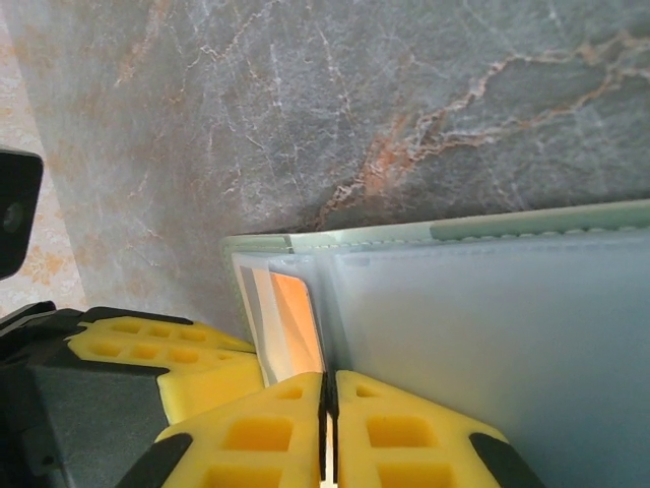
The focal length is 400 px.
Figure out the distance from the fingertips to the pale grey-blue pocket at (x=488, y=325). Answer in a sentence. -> That's about 1.7 in.
